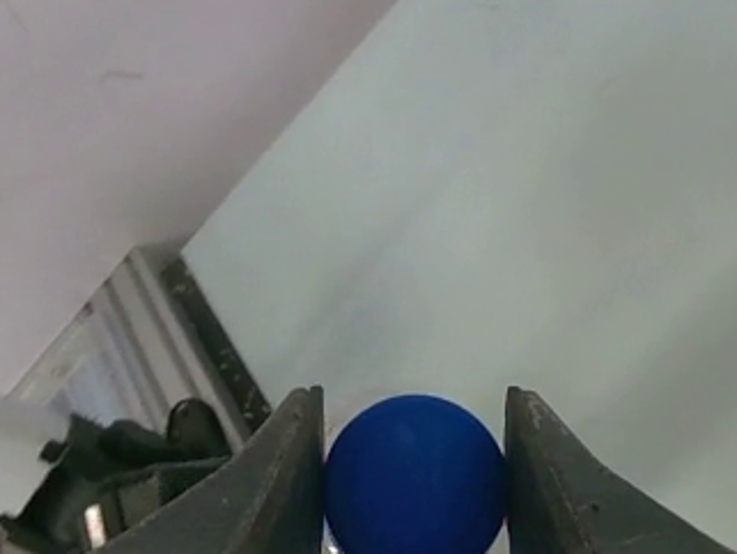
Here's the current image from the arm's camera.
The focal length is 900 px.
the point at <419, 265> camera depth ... 61.9 centimeters.
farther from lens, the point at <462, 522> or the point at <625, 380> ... The point at <625, 380>.
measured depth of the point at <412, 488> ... 12.7 centimeters.
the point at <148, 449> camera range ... 54.6 centimeters.
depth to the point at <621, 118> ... 56.5 centimeters.
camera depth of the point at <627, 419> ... 47.4 centimeters.
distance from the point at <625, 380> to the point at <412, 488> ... 38.4 centimeters.
